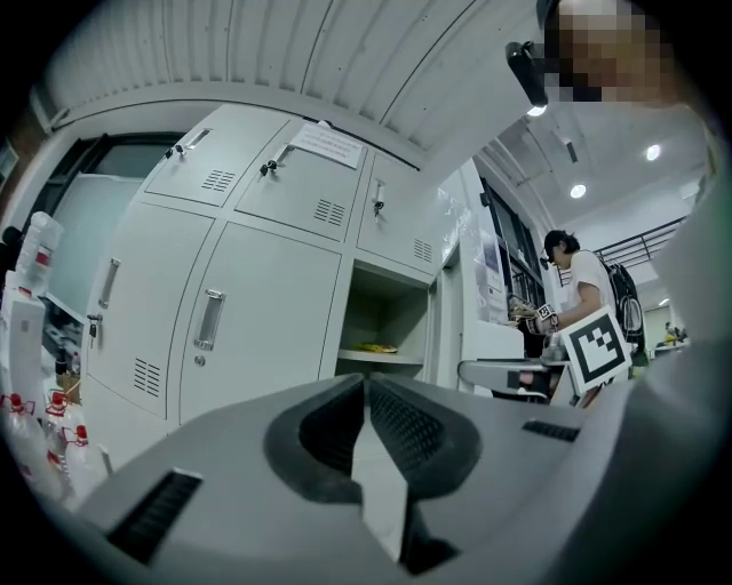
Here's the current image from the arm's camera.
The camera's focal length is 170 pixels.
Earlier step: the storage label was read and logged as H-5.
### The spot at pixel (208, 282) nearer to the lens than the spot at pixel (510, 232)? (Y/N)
Y

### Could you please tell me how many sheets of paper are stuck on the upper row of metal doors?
One sheet

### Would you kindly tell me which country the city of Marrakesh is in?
Morocco

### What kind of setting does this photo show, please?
An indoor room with metal lockers

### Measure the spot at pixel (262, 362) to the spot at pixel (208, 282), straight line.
18.2 centimetres

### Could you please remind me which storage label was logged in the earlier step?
The storage label logged earlier was H-5.

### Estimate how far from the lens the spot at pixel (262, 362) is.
27.2 centimetres

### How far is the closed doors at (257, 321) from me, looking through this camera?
28.4 centimetres

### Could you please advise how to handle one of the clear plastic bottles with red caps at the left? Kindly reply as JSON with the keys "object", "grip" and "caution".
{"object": "clear plastic bottle with red cap", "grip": "hold it firmly by its red handle and keep it upright", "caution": "avoid squeezing the sides, and expect it to be heavy if full"}

